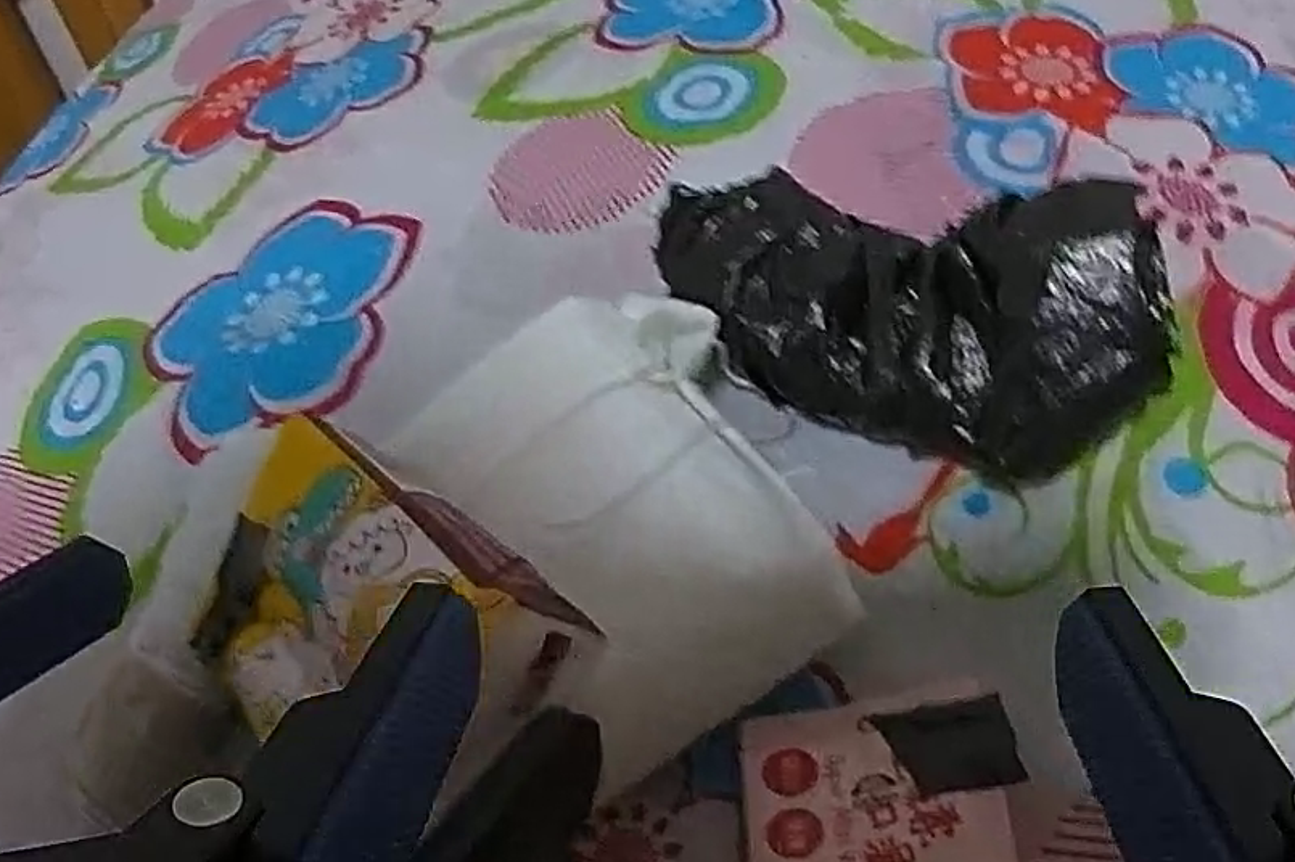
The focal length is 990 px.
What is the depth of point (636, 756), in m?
0.15
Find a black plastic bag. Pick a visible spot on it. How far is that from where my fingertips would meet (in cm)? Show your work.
Where the fingertips would meet: pixel (774, 620), depth ≈ 12.9 cm
Black plastic bag: pixel (1001, 343), depth ≈ 17.2 cm
Ahead = object depth - fingertip depth = 17.2 - 12.9 = 4.3 cm
Right of the fingertips ≈ 4.0 cm
Down from the fingertips ≈ -3.7 cm
Total distance = sqrt(ahead^2 + right^2 + down^2) = sqrt(4.3^2 + 4.0^2 + (-3.7)^2) = 6.9 cm
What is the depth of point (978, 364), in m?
0.18
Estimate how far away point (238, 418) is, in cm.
22.4
